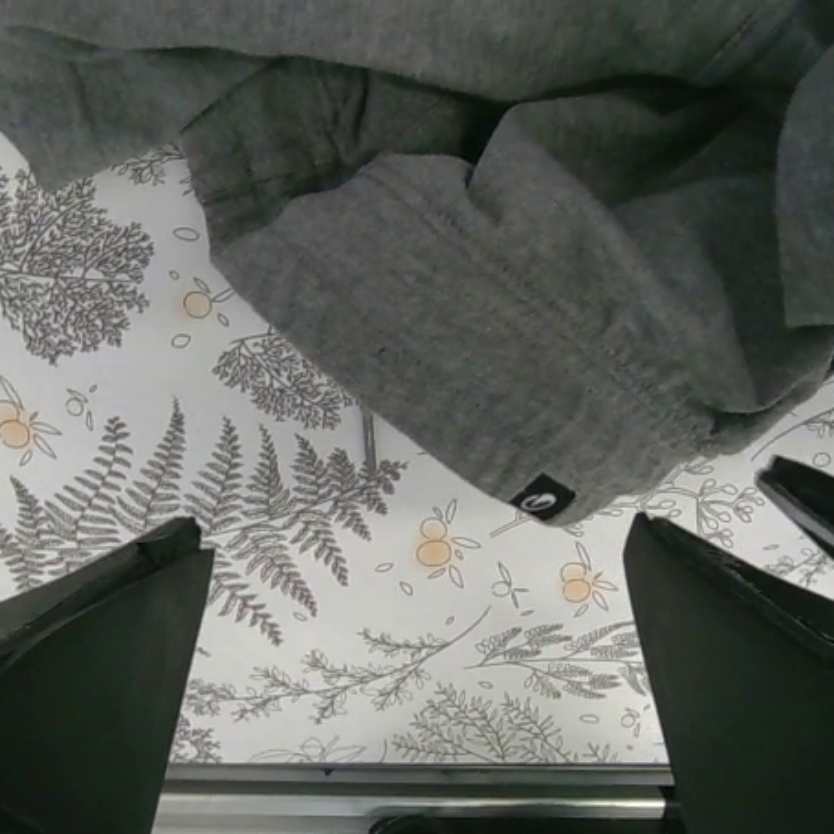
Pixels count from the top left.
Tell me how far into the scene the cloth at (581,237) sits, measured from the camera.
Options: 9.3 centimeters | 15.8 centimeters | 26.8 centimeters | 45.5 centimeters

15.8 centimeters

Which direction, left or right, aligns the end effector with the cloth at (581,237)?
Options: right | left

right

